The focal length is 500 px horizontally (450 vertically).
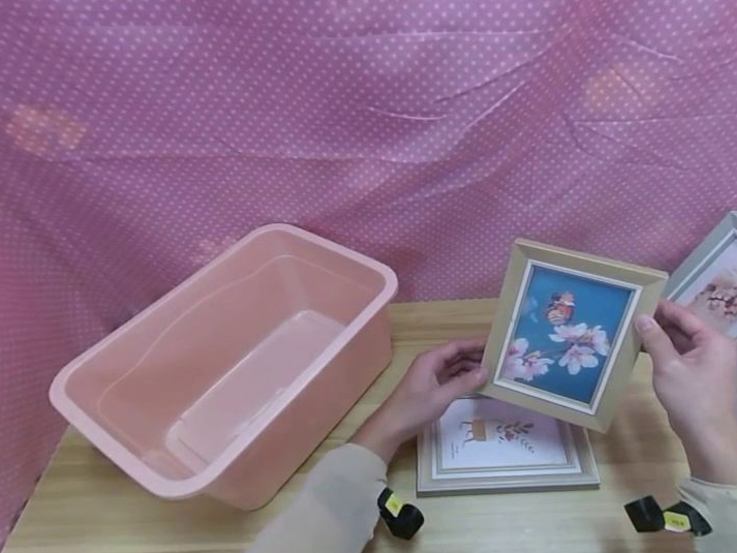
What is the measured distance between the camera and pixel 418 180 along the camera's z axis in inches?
22.36

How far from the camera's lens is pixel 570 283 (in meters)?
0.47

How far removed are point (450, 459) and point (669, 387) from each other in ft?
0.91

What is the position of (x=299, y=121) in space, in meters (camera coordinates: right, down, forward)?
(-0.073, -0.185, 0.542)

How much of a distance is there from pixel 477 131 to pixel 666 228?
0.32m

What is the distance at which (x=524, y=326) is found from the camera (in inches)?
19.78

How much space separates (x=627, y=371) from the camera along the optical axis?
454 mm

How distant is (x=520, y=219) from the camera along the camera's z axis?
2.064 ft

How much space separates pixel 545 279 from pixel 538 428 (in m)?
0.23

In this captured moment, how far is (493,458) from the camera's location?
56.8cm

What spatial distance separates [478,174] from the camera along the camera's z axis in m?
0.56

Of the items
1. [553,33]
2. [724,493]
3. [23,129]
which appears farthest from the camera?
[23,129]

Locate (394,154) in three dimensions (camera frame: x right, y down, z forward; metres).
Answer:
(0.029, -0.151, 0.550)

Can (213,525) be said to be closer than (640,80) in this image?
No

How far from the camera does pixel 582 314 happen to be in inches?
18.62

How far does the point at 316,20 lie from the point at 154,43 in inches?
6.37

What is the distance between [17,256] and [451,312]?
56.0 cm

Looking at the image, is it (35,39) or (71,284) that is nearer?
(35,39)

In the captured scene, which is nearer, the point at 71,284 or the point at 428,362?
the point at 428,362

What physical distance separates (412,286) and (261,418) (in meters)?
0.33

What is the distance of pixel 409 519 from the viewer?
479 millimetres

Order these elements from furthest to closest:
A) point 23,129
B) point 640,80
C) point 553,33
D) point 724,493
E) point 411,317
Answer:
point 411,317, point 23,129, point 640,80, point 553,33, point 724,493

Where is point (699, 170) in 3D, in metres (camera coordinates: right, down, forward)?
(0.389, -0.137, 0.537)
